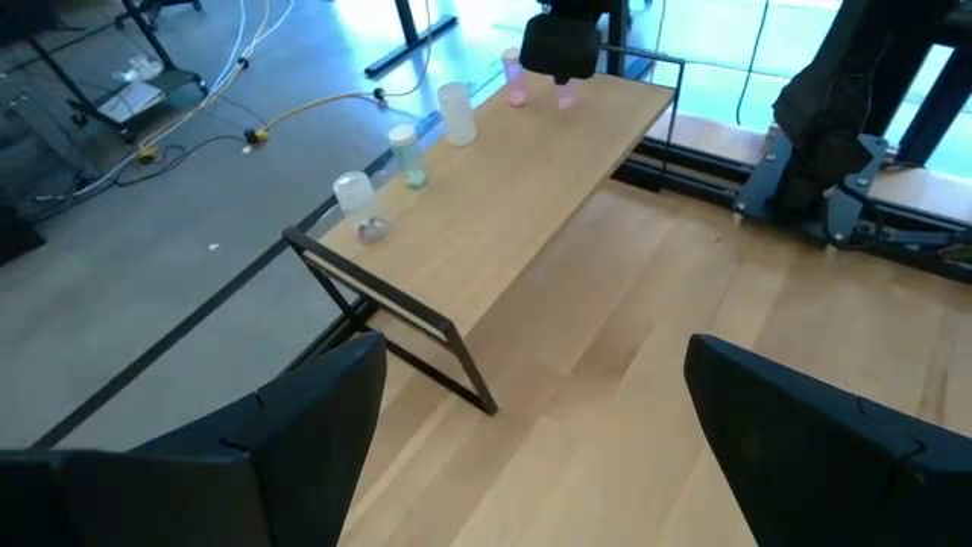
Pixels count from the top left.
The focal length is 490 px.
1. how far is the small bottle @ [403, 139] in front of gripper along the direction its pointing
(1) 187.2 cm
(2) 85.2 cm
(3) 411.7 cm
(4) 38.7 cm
4
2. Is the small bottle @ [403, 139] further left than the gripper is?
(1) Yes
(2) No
1
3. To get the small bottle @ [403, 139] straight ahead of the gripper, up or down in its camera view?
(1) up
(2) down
1
